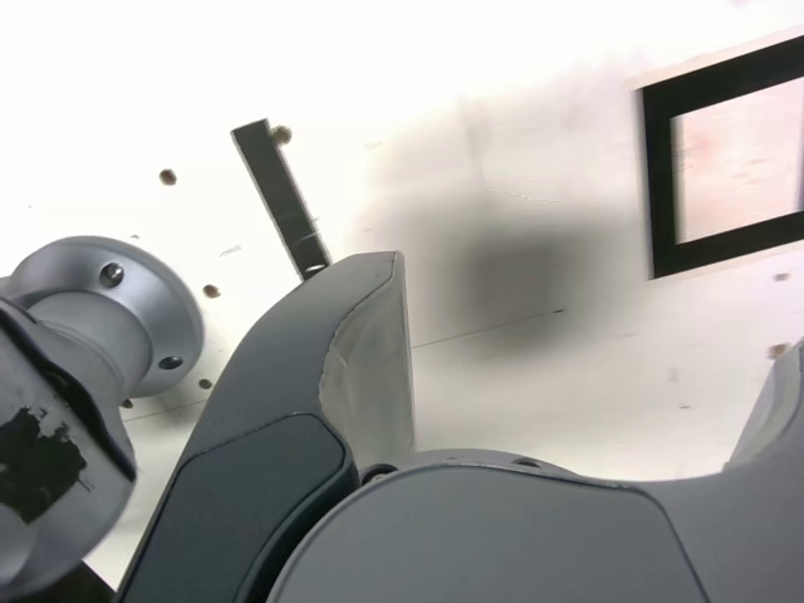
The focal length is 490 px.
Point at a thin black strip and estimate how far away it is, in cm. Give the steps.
Pixel: (264, 160)
Edge pixels: (266, 206), (297, 192)
Size in the image = √((297 − 266)² + (206 − 192)²) = 34 px
Physical size ≈ 1.8 cm
Distance from the camera = focal length × physical size ÷ size in the image = 490 × 1.8 ÷ 34 = 25.9 cm
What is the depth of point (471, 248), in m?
0.270
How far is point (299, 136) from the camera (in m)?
0.240
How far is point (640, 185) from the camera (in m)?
0.253
